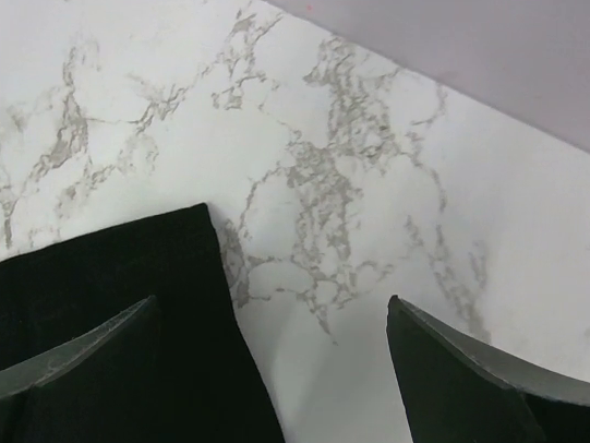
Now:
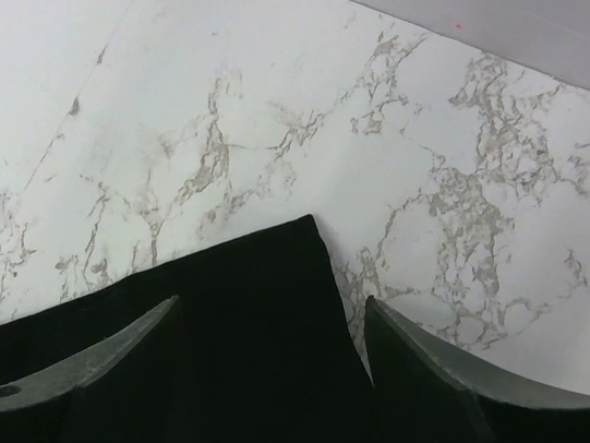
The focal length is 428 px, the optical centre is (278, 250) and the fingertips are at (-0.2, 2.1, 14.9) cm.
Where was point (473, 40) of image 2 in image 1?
[324, 22]
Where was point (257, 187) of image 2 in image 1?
[119, 162]
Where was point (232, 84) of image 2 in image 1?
[89, 55]
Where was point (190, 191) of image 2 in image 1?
[46, 167]
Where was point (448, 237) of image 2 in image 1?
[305, 207]
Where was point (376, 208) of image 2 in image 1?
[238, 182]
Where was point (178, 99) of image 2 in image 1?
[29, 69]
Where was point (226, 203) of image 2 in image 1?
[86, 179]
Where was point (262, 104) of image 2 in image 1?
[121, 76]
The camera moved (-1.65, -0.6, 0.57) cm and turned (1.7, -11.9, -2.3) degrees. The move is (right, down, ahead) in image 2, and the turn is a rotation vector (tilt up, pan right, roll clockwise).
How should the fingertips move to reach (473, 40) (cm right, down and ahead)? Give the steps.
In image 1: (324, 22)
Lens distortion: small
Without the rotation = (324, 22) rotated by (-1.7, 11.9, 2.3) degrees = (425, 32)
Parallax in x = 425 - 473 = -48 px
Pixels from centre = 425 - 278 = 147 px
Depth = (focal length * move right - pixels from centre * move ahead) / parallax = (428 * (-1.65) - 147 * 0.57) / (-48) = (-706.2 - 83.79) / (-48) = -789.99 / (-48) = 16.5 cm
Right of the camera = (x - centre x) * depth / focal length = (473 - 278) * 16.5 / 428 = 7.5 cm
Down from the camera = (y - centre y) * depth / focal length = (40 - 250) * 16.5 / 428 = -8.1 cm
Offset = (right, down, depth) - fingertips = (7.5, -8.1, 16.5) - (-0.2, 2.1, 14.9) = (7.7, -10.2, 1.6) cm
Would closing now pinch that exact spot? no
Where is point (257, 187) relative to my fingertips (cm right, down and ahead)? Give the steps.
In image 1: (119, 162)
Lens distortion: small
Without the rotation = (119, 162) rotated by (-1.7, 11.9, 2.3) degrees = (218, 175)
Parallax in x = 218 - 257 = -39 px
Pixels from centre = 218 - 278 = -60 px
Depth = (focal length * move right - pixels from centre * move ahead) / parallax = (428 * (-1.65) - (-60) * 0.57) / (-39) = (-706.2 - (-34.2)) / (-39) = -672 / (-39) = 17.2 cm
Right of the camera = (x - centre x) * depth / focal length = (257 - 278) * 17.2 / 428 = -0.8 cm
Down from the camera = (y - centre y) * depth / focal length = (187 - 250) * 17.2 / 428 = -2.5 cm
Offset = (right, down, depth) - fingertips = (-0.8, -2.5, 17.2) - (-0.2, 2.1, 14.9) = (-0.6, -4.6, 2.3) cm
Would closing now pinch that exact spot? no
